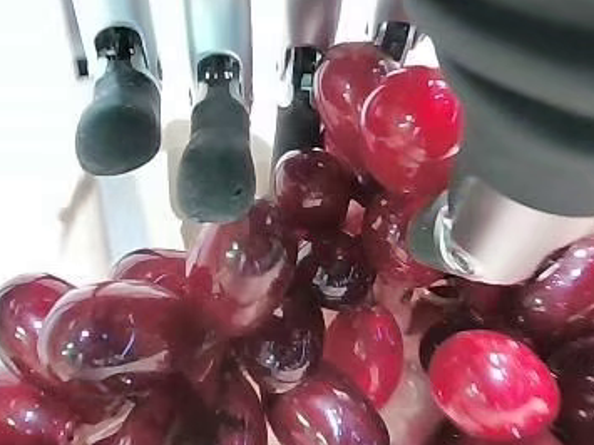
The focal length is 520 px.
- How much is the distance from the surface at <94, 216> to the surface at <159, 345>?
- ~53mm
- How much is the distance from the surface at <390, 35> to the surface at <4, 12>?
- ~98mm
- How much is the distance from the surface at <7, 357> to the surface at <44, 171>?
- ~48mm
- Need depth of the surface at <44, 171> from the camera.
- ~130mm
- Depth estimate for the surface at <4, 12>, please.
- ~129mm
- How far is the surface at <94, 216> from where the picture was taken?
- ~133mm
